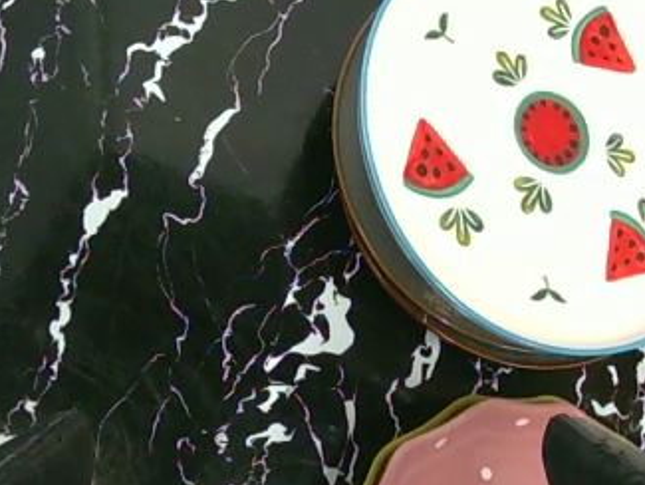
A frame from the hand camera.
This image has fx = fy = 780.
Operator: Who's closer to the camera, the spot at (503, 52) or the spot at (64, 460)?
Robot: Looks like the spot at (64, 460).
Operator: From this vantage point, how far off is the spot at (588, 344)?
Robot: Looks like 34.0 cm.
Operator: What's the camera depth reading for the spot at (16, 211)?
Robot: That's 37.0 cm.
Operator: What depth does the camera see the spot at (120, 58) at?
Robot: Around 40.5 cm.
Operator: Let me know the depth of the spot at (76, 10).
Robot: I'd say 40.6 cm.
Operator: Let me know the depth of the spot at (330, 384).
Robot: Maybe 38.2 cm.
